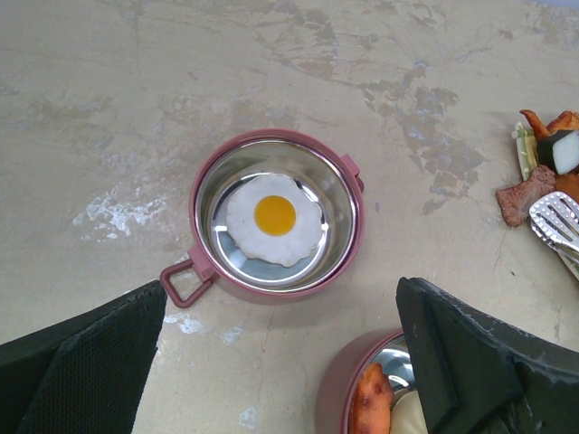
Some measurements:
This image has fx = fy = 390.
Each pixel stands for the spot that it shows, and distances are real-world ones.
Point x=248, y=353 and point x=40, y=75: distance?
33cm
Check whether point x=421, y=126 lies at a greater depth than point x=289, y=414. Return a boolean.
true
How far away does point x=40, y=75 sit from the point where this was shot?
39cm
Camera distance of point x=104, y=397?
10cm
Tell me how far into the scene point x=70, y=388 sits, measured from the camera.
9cm
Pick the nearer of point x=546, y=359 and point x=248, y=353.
point x=546, y=359
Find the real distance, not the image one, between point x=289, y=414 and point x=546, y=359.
30cm
